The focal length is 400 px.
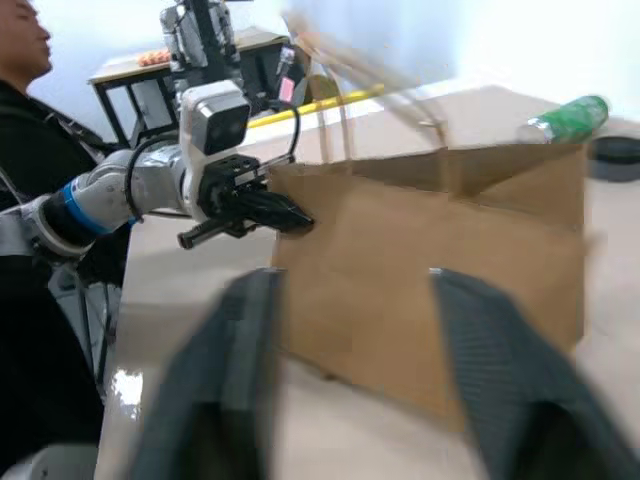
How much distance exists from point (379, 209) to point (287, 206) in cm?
7.1

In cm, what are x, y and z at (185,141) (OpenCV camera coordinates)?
(-10.0, -7.7, 30.4)

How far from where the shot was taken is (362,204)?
0.845ft

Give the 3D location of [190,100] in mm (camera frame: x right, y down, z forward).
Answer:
(-90, -103, 285)

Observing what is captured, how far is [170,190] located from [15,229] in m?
0.16

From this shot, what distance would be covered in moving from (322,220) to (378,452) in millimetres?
155

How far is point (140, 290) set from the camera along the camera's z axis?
17.79 inches

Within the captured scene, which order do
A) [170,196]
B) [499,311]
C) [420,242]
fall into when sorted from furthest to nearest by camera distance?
[170,196]
[420,242]
[499,311]

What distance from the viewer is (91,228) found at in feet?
1.25

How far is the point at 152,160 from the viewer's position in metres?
0.35

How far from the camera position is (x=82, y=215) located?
1.217 feet

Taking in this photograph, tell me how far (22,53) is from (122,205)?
0.76 meters

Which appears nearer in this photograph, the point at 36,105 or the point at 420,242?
the point at 420,242

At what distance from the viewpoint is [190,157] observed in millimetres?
307

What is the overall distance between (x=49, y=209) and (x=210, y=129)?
20.7 centimetres

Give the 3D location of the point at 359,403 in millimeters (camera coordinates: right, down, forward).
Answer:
(32, 116, 277)

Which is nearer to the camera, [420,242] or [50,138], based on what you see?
[420,242]

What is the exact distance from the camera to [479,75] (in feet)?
3.08

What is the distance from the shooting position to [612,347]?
0.28 meters

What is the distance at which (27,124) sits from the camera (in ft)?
2.73

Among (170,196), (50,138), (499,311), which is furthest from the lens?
(50,138)

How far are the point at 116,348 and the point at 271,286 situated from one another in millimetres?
366

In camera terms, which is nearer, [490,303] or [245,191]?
[490,303]
